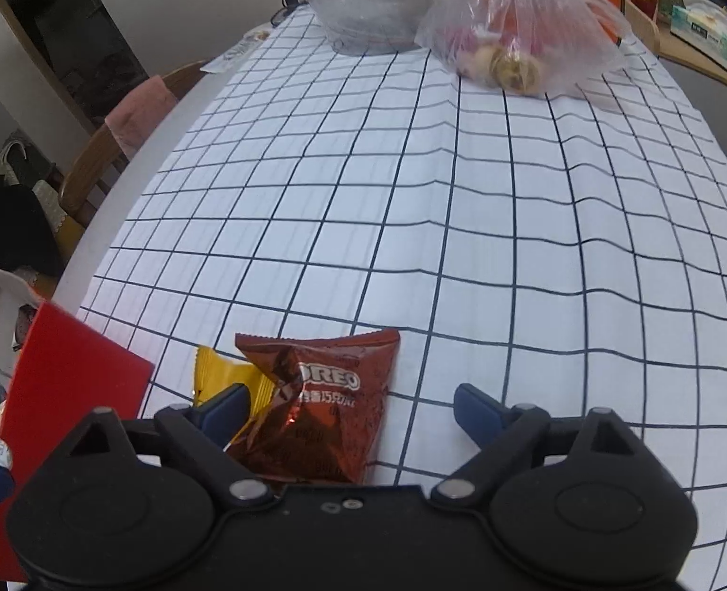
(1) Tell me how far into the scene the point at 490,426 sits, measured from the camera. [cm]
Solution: The point at 490,426 sits about 10.7 cm away.
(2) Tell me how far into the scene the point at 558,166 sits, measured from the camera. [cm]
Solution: Maybe 23.8 cm.
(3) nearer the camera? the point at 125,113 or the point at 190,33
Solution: Going with the point at 125,113.
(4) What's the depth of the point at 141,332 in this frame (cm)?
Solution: It's about 25.1 cm away.
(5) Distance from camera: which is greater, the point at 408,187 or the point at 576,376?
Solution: I think the point at 408,187.
